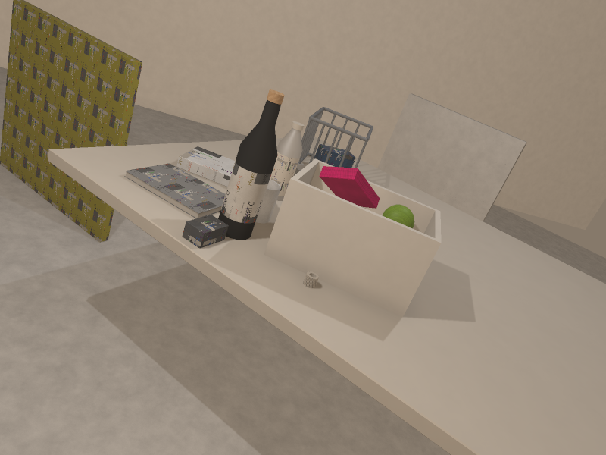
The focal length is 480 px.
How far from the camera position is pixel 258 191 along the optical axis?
3.082 feet

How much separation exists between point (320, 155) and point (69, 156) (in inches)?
30.92

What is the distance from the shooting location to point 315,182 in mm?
1080

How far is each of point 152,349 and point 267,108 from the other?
103.1cm

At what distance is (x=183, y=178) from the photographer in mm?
1125

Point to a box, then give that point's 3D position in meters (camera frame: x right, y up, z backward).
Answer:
(350, 186), at (0.094, 0.082, -0.939)

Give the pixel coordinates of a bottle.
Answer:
(287, 158)

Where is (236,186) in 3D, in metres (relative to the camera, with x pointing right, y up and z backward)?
(-0.130, 0.081, -0.932)

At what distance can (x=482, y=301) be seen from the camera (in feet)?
3.656

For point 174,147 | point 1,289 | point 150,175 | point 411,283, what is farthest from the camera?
point 1,289

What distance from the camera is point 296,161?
1207mm

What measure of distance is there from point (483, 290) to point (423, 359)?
0.437 m

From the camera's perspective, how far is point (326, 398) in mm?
1653

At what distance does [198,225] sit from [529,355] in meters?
0.707

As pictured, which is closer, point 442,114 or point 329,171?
point 329,171

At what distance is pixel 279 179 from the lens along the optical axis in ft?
3.986

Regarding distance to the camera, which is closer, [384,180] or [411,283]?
[411,283]

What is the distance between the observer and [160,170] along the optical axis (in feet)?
3.682

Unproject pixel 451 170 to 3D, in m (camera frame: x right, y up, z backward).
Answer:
(0.792, 0.304, -2.529)

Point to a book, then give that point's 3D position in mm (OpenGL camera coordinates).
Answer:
(179, 189), at (-277, 86, -1064)
